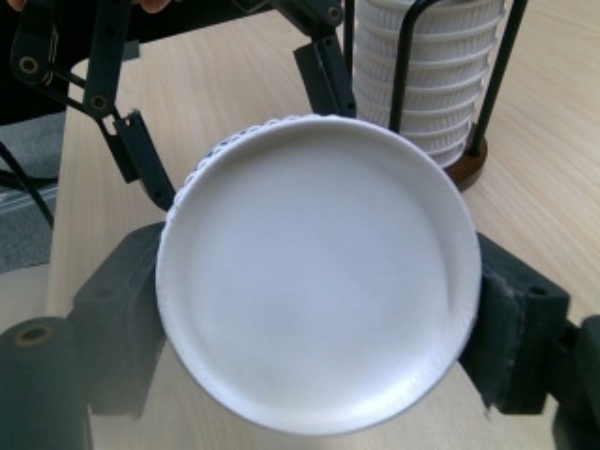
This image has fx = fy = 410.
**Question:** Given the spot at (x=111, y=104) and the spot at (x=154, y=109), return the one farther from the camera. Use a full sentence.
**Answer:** Given the spot at (x=111, y=104) and the spot at (x=154, y=109), the farther one from the lens is the spot at (x=154, y=109).

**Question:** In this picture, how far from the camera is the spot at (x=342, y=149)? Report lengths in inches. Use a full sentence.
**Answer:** By my estimate, the spot at (x=342, y=149) is 2.9 inches from the camera.

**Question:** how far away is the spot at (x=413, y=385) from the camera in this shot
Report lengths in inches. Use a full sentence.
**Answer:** In this image, the depth of the spot at (x=413, y=385) is roughly 3.1 inches.

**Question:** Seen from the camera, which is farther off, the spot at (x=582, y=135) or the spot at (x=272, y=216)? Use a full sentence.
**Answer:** Looking at the spot at (x=582, y=135) and the spot at (x=272, y=216), the one further back is the spot at (x=582, y=135).

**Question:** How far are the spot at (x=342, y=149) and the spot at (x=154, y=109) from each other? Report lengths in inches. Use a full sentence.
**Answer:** The direct distance between the spot at (x=342, y=149) and the spot at (x=154, y=109) works out to 14.0 inches.

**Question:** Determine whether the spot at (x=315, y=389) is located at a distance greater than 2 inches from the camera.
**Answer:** Yes.

